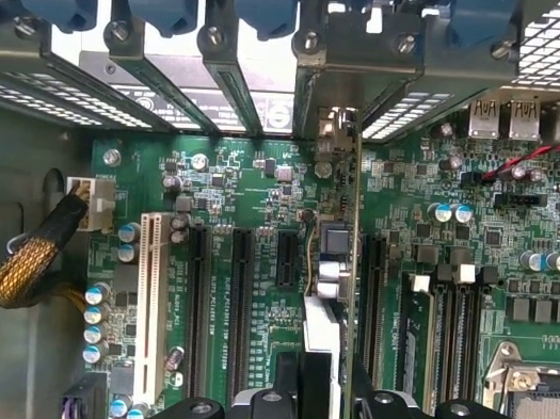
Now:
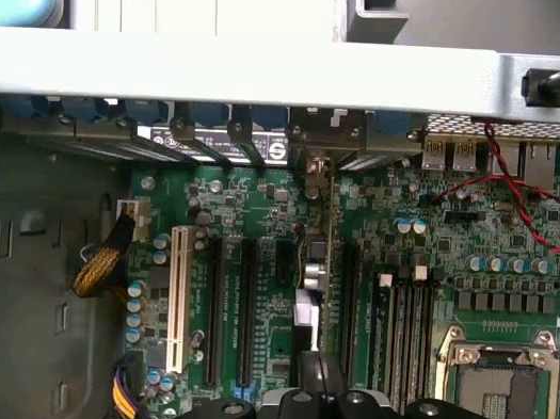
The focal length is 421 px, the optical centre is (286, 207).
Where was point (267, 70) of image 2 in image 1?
out of view
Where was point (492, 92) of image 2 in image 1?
out of view
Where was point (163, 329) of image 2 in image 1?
[132, 346]
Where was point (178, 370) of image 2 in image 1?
[150, 399]
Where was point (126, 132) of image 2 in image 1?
[33, 46]
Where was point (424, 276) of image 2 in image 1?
[471, 278]
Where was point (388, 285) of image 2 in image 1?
[425, 289]
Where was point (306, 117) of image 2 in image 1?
[326, 23]
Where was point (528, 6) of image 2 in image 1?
out of view
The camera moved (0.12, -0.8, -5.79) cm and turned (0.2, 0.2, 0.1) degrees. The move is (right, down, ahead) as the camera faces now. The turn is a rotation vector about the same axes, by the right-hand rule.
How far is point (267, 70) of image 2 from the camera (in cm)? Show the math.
Match in image 1: out of view, so can't triangulate
Depth ≈ 10.5 cm
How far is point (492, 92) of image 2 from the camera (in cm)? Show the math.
Match in image 1: out of view, so can't triangulate
Depth ≈ 10.5 cm
